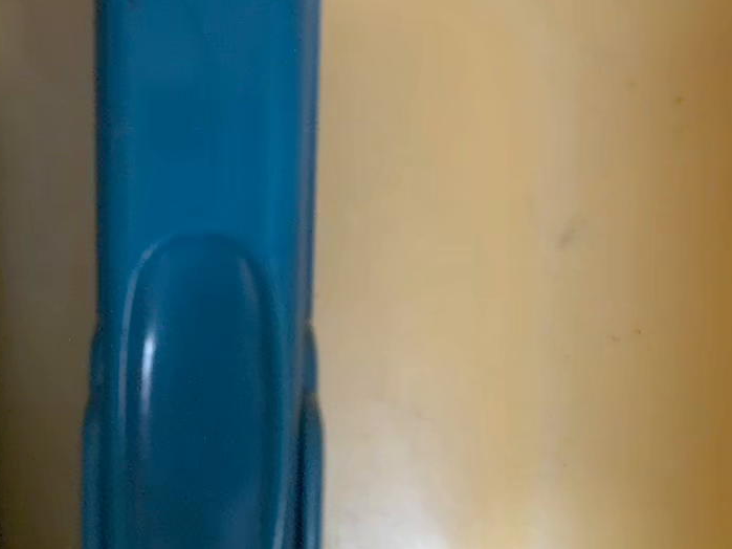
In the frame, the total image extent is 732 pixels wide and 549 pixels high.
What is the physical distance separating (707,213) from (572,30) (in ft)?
0.109

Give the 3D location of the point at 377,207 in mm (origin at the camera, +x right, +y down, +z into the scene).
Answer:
(1, -9, 107)

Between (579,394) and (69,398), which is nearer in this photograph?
(69,398)

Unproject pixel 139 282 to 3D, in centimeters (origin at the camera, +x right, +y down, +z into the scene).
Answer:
(-2.2, 0.1, 6.5)

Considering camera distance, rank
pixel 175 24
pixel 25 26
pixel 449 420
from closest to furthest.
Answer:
1. pixel 175 24
2. pixel 25 26
3. pixel 449 420

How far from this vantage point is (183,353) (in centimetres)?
6.6

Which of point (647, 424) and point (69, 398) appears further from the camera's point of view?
point (647, 424)

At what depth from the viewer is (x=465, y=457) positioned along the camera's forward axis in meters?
0.115

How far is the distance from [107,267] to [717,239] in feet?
0.309

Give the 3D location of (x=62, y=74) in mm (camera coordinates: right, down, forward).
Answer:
(-43, -27, 95)

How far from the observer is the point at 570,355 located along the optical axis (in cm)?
11.8

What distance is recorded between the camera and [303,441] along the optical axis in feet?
0.241

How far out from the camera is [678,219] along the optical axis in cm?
11.9

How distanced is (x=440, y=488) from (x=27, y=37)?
8.8cm

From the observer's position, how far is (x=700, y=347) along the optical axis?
12.2cm

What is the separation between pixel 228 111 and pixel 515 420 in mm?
71

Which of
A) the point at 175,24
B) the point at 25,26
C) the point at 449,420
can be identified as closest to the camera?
the point at 175,24

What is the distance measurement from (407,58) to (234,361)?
0.185 ft

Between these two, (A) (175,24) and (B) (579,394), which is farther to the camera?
(B) (579,394)

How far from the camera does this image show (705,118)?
11.8cm

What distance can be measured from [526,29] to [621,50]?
0.047 feet

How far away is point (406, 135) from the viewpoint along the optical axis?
107mm

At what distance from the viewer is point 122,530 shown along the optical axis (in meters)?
0.066
